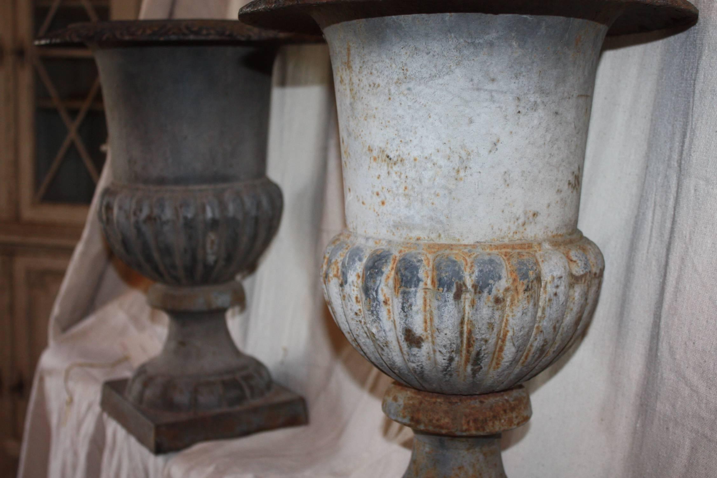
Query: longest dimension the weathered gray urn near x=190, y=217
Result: about 0.55 meters
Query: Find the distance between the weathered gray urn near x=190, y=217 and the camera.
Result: about 1.48 meters
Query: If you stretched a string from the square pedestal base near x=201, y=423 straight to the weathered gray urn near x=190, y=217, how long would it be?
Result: about 0.28 meters
